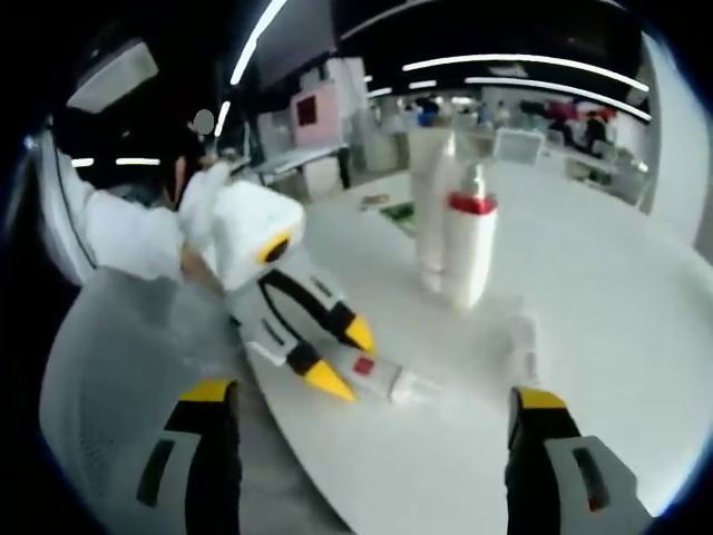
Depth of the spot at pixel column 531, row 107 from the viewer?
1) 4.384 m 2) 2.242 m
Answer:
2) 2.242 m
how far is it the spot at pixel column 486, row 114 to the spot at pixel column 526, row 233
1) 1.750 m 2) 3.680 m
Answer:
2) 3.680 m
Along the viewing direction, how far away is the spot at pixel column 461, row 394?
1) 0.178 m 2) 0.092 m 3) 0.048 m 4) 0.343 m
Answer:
1) 0.178 m
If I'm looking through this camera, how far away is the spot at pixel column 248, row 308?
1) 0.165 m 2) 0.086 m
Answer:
1) 0.165 m
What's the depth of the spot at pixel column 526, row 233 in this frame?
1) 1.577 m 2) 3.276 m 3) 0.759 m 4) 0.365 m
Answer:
4) 0.365 m
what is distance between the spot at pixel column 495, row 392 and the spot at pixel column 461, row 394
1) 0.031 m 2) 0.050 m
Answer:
1) 0.031 m
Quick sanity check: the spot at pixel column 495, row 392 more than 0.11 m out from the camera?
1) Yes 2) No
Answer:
1) Yes
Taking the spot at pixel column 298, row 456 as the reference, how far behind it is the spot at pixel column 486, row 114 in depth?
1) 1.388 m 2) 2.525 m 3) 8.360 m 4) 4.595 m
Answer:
2) 2.525 m
